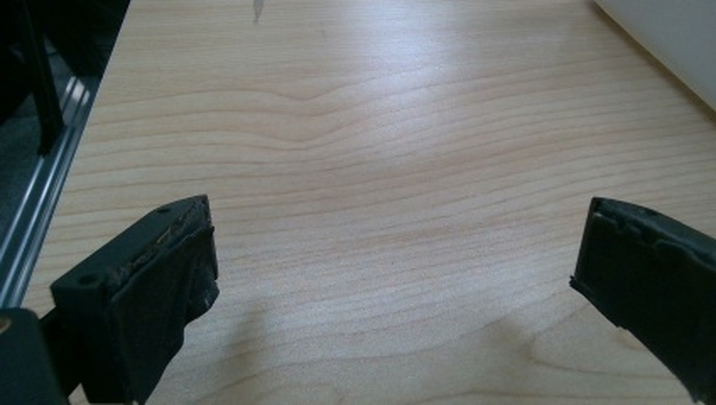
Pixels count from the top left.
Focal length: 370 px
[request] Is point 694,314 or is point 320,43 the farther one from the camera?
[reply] Point 320,43.
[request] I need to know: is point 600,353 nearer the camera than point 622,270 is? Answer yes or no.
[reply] No.
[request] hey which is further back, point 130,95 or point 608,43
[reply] Point 608,43.
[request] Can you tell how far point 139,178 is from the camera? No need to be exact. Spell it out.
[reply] Seventeen centimetres.
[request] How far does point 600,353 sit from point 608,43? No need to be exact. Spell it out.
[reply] Twenty-two centimetres.
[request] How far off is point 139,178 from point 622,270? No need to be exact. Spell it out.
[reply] Nineteen centimetres.
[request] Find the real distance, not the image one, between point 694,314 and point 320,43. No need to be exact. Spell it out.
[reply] Twenty-three centimetres.
